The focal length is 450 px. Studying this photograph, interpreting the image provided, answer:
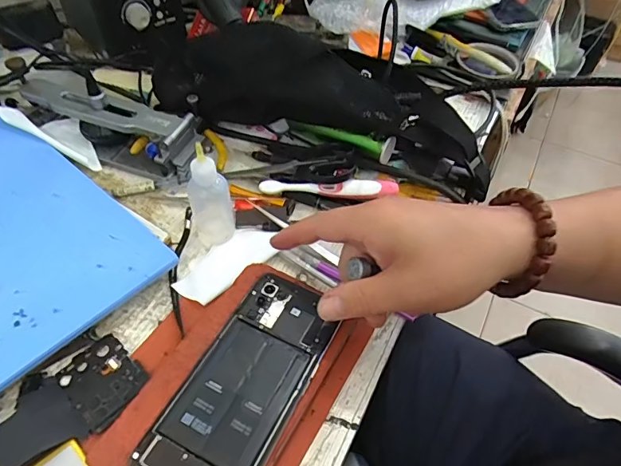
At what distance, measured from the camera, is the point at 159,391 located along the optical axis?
0.970 ft

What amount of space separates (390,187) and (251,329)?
0.21m

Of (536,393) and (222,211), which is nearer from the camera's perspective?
(222,211)

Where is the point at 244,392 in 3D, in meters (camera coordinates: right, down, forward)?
(-0.042, 0.102, 0.287)

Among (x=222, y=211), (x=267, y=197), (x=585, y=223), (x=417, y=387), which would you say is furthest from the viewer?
(x=417, y=387)

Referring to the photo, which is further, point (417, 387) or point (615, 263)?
point (417, 387)

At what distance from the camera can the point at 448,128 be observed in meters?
0.46

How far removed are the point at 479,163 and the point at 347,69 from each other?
17.1 centimetres

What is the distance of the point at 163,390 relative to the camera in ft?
0.97

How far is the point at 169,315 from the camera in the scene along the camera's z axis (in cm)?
36.5

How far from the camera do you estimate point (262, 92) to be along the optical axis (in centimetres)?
48.7

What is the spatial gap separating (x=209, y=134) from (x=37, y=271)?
0.745ft

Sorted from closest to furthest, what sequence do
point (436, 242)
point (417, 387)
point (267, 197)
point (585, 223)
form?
point (436, 242) < point (585, 223) < point (267, 197) < point (417, 387)

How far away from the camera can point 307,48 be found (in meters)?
0.45

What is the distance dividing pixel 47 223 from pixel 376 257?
0.30 metres

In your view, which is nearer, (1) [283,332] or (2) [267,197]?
(1) [283,332]

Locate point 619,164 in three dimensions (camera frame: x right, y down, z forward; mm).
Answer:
(1216, -268, 1761)

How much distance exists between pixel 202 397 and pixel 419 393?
30.1 cm

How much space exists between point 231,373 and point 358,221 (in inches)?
5.10

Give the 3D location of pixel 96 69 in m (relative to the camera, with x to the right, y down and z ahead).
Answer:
(-0.273, -0.208, 0.569)

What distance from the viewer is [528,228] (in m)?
0.28

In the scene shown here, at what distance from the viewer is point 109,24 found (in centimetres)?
56.0

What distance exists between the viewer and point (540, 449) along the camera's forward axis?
42.7 cm
